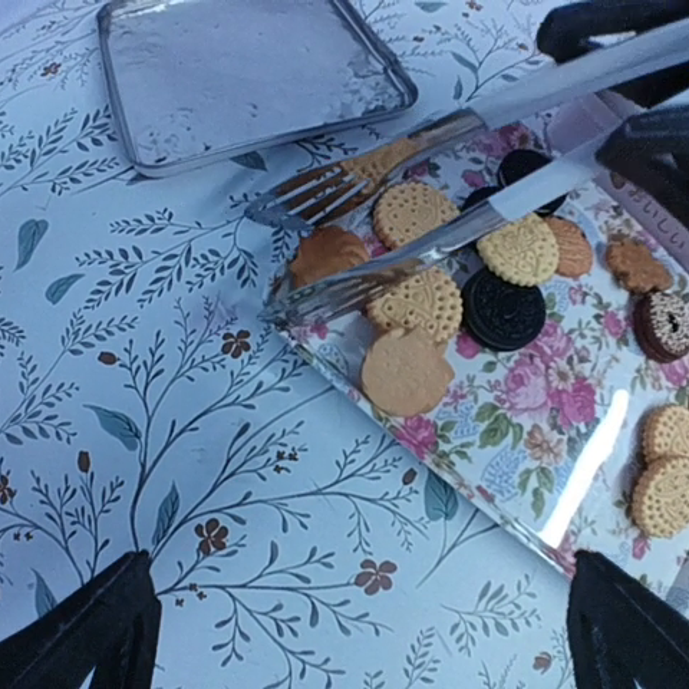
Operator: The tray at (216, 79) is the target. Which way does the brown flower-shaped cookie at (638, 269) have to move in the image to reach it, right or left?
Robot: Left
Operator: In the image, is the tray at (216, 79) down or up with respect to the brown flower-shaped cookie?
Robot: Up
